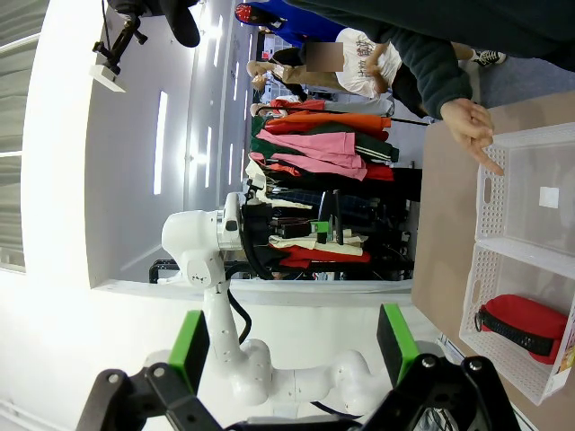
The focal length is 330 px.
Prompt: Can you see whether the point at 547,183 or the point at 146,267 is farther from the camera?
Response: point at 146,267

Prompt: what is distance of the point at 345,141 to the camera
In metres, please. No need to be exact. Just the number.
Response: 1.8

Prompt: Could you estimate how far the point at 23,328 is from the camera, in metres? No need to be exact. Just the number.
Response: 1.8

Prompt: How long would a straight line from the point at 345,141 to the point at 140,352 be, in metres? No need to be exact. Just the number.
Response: 1.8

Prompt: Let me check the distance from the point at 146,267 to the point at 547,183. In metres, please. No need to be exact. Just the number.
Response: 2.8

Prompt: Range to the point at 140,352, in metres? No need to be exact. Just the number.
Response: 1.8

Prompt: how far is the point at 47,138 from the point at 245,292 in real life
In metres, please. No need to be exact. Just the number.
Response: 1.6

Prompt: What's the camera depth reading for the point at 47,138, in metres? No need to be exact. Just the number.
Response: 1.6

